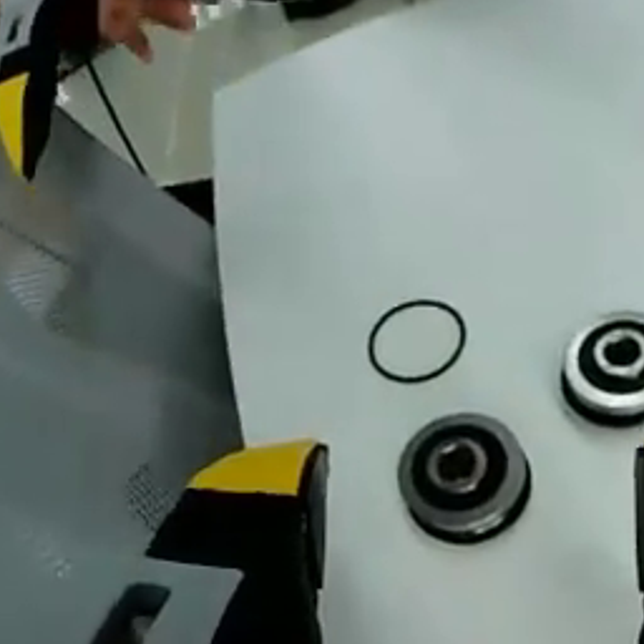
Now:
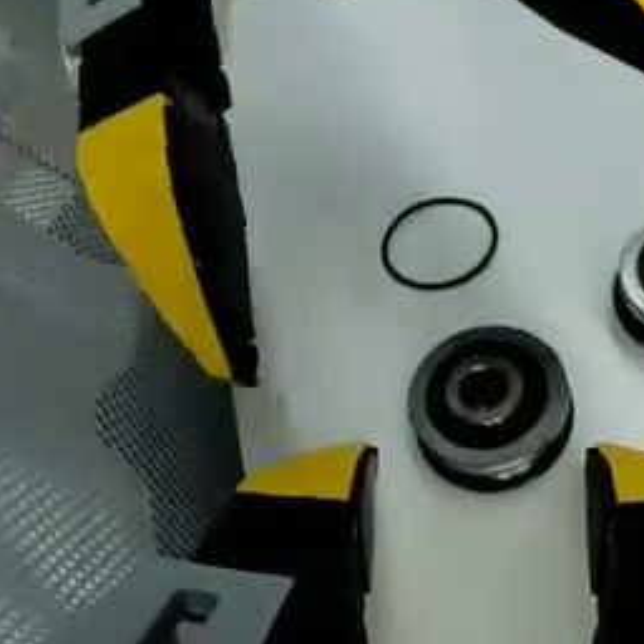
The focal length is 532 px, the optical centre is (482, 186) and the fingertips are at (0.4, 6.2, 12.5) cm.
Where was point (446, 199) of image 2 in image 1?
[421, 302]
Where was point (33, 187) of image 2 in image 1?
[33, 274]
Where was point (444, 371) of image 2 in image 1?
[424, 451]
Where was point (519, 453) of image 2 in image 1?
[490, 511]
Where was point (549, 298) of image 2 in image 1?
[509, 386]
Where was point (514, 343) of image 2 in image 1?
[480, 427]
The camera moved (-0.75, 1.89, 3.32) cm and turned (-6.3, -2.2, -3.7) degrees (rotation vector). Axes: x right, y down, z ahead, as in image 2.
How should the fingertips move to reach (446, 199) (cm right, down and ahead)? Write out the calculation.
In image 1: (421, 302)
Lens distortion: small
Without the rotation = (421, 302) rotated by (6.3, 2.2, 3.7) degrees = (437, 238)
Disparity in y = 238 - 199 = 39 px
Pixels from centre = 238 - 186 = 52 px
Depth = (focal length * move down - pixels from centre * move ahead) / disparity = (532 * 1.89 - 52 * 3.32) / 39 = (1005.48 - 172.64) / 39 = 832.84 / 39 = 21.4 cm
Right of the camera = (x - centre x) * depth / focal length = (446 - 482) * 21.4 / 532 = -1.4 cm
Down from the camera = (y - centre y) * depth / focal length = (199 - 186) * 21.4 / 532 = 0.5 cm
Offset = (right, down, depth) - fingertips = (-1.4, 0.5, 21.4) - (0.4, 6.2, 12.5) = (-1.8, -5.7, 8.9) cm
Would the fingertips close on that exact spot? no
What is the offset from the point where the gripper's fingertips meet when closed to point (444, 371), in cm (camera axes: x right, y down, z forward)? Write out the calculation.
In image 1: (424, 451)
Lens distortion: too large to triangulate
Estimated depth: about 13.3 cm
Right of the camera: about -1.0 cm
Down from the camera: about 4.8 cm
Offset = (right, down, depth) - fingertips = (-1.0, 4.8, 13.3) - (0.4, 6.2, 12.5) = (-1.4, -1.4, 0.8) cm
Would the fingertips close on that exact spot? maybe
